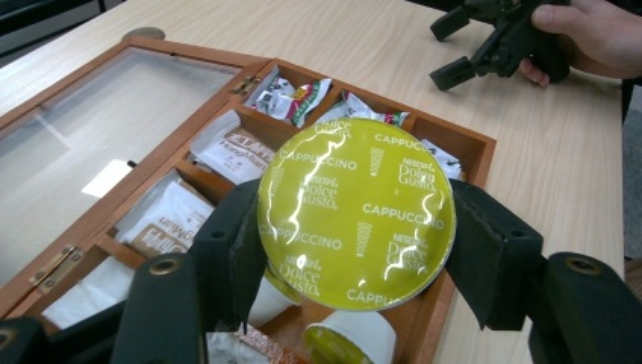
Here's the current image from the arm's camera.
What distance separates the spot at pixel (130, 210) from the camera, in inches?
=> about 7.8 inches
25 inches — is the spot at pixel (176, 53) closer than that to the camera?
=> yes
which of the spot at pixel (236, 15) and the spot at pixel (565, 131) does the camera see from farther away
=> the spot at pixel (236, 15)
